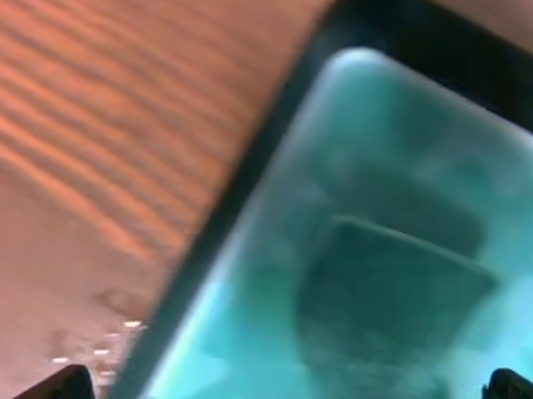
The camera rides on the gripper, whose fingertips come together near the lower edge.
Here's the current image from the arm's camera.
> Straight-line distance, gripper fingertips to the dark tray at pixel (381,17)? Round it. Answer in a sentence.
The gap from the gripper tips to the dark tray is around 6 inches.
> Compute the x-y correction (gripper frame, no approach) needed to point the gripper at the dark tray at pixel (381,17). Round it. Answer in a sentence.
Move the gripper 1 inch to the right and 2 inches up.
